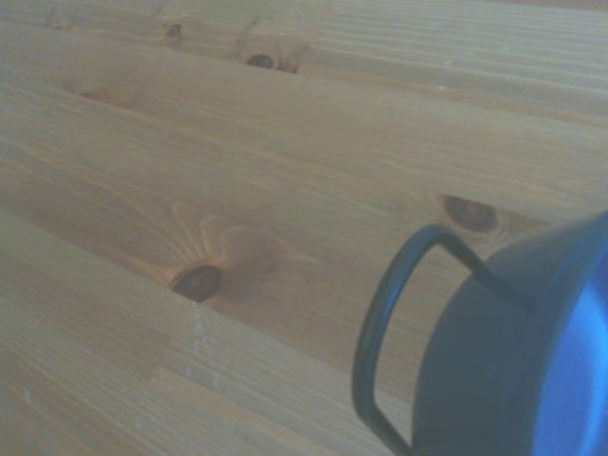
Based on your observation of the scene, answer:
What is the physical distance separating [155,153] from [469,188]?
0.189 m

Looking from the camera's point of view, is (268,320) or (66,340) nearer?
(268,320)

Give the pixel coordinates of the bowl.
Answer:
(532, 361)

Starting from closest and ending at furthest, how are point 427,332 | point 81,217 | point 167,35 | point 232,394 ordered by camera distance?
1. point 427,332
2. point 232,394
3. point 81,217
4. point 167,35

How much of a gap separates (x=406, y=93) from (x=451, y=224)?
0.078 meters

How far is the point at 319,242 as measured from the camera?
0.287m

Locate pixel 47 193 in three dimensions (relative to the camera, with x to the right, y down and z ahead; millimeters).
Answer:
(-164, -25, 379)

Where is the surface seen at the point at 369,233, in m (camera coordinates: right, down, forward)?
(0.032, 0.001, 0.278)

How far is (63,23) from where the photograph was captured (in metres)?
0.445

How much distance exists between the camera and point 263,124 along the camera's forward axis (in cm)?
32.9

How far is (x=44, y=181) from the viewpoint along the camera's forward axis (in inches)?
15.14

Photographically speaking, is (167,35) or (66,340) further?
(167,35)

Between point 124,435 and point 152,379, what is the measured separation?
0.029m

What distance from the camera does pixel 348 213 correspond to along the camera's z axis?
0.287 meters

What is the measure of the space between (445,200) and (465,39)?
8.9cm

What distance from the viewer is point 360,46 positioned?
322 mm

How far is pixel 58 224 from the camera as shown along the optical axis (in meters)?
0.365

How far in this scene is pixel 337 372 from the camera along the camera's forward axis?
0.259 meters
